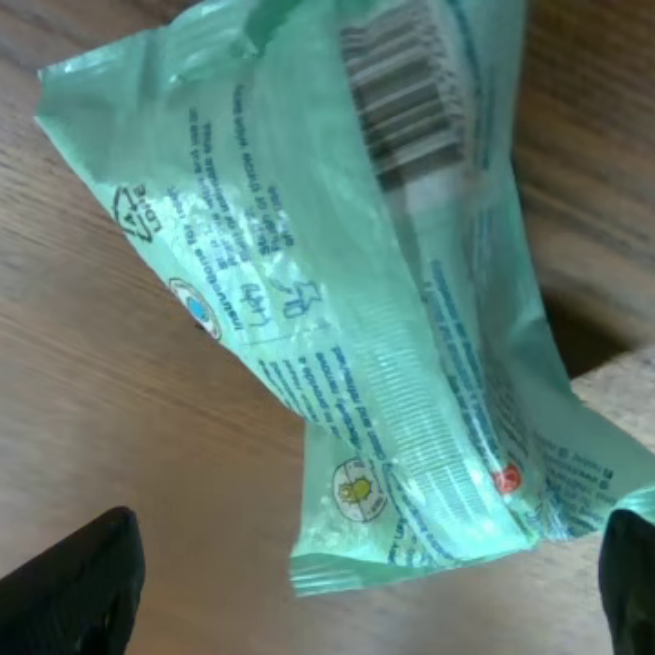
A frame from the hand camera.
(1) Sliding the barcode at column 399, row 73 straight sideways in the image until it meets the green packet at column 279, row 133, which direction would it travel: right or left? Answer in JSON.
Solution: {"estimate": "left"}
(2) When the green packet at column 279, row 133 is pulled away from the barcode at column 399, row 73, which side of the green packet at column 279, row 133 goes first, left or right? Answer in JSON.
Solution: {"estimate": "left"}
